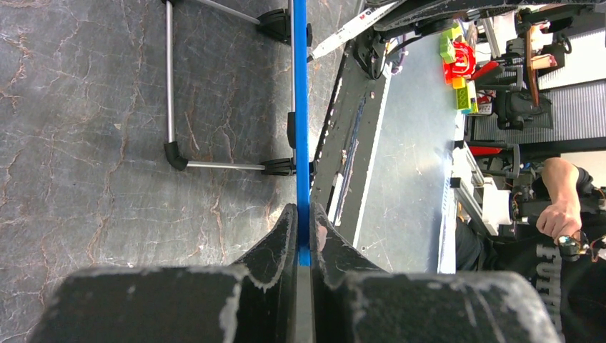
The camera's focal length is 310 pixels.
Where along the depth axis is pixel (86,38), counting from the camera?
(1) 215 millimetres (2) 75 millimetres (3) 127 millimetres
(1) 215 millimetres

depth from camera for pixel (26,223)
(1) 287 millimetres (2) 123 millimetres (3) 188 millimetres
(3) 188 millimetres

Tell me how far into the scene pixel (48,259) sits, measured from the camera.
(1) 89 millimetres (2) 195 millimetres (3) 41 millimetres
(2) 195 millimetres

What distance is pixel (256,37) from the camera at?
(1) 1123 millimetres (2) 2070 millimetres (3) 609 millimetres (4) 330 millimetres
(4) 330 millimetres

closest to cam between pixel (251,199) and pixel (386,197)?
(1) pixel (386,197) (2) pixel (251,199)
(2) pixel (251,199)

